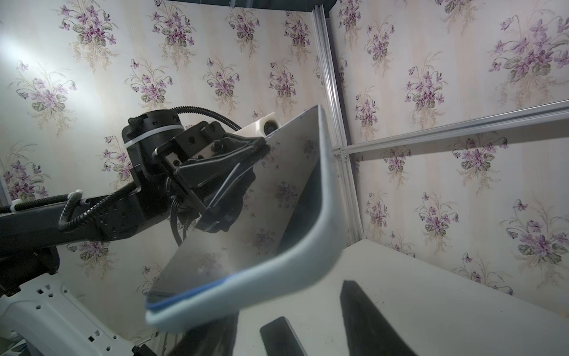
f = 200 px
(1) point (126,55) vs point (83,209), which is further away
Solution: Point (126,55)
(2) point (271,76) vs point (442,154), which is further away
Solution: Point (271,76)
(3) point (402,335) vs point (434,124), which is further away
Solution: Point (434,124)
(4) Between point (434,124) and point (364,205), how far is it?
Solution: 41.4 centimeters
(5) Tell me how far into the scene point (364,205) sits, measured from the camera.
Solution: 89.9 centimeters
